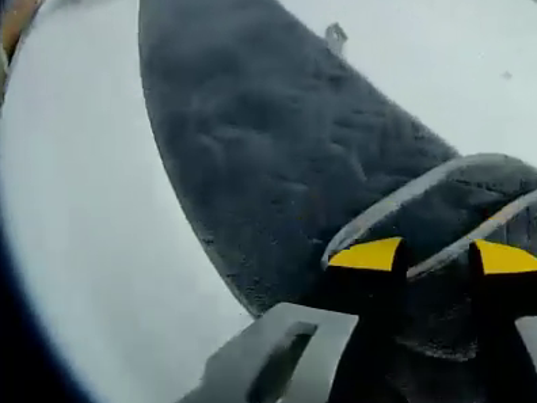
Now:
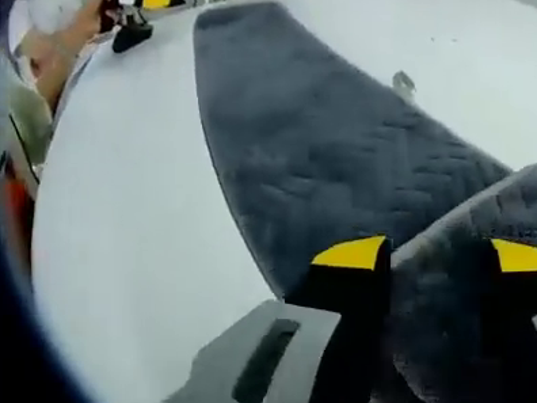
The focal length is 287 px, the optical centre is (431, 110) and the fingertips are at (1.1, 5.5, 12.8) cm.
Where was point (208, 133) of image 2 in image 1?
[144, 76]
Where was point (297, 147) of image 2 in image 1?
[229, 94]
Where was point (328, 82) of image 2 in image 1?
[265, 30]
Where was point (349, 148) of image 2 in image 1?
[277, 98]
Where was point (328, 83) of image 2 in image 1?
[265, 32]
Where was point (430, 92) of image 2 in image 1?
[363, 48]
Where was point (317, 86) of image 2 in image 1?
[256, 34]
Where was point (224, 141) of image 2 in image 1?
[159, 85]
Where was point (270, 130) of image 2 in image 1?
[204, 76]
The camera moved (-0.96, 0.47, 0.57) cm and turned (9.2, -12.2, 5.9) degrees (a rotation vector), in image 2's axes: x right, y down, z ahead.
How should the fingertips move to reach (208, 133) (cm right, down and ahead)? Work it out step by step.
In image 1: (144, 76)
Lens distortion: too large to triangulate
Depth by eye ≈ 18.5 cm
Right of the camera ≈ -18.5 cm
Down from the camera ≈ 1.9 cm
From the fingertips = (right, down, depth) - fingertips = (-18.5, 1.9, 18.5) - (1.1, 5.5, 12.8) = (-19.6, -3.6, 5.7) cm
Is that point where the fingertips would close? no
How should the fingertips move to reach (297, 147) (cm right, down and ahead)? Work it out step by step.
In image 1: (229, 94)
Lens distortion: too large to triangulate
Depth by eye ≈ 18.9 cm
Right of the camera ≈ -9.6 cm
Down from the camera ≈ 2.6 cm
From the fingertips = (right, down, depth) - fingertips = (-9.6, 2.6, 18.9) - (1.1, 5.5, 12.8) = (-10.7, -2.9, 6.1) cm
Is that point where the fingertips would close? no
